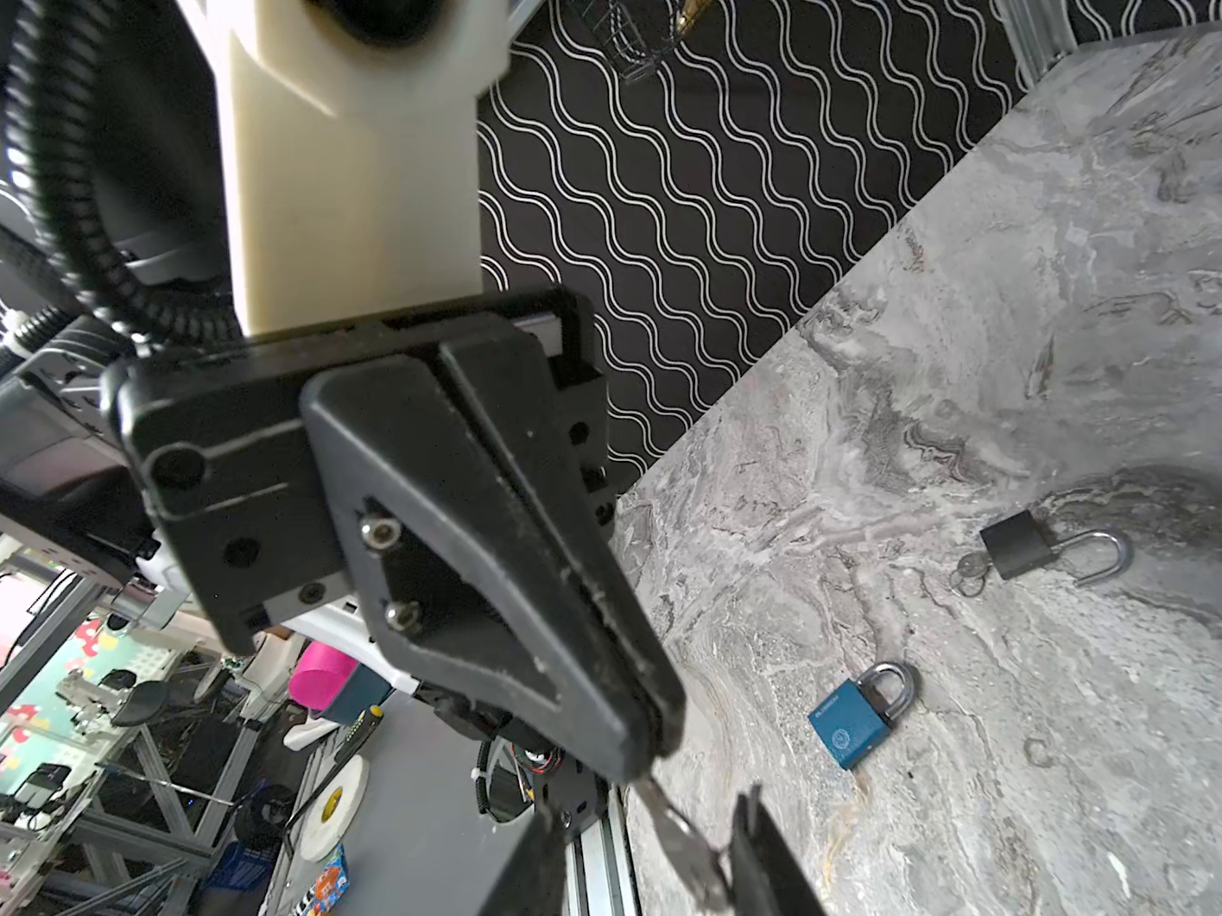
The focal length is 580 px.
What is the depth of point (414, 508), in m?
0.095
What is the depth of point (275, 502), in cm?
11.3
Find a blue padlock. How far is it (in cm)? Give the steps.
Location: (851, 728)
Edge pixels: (826, 745), (909, 667)
Size in the image = √((909 − 826)² + (745 − 667)²) = 114 px
Actual size ≈ 6.4 cm
Distance from the camera = focal length × actual size ÷ size in the image = 580 × 6.4 ÷ 114 = 32.6 cm
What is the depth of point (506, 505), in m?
0.095
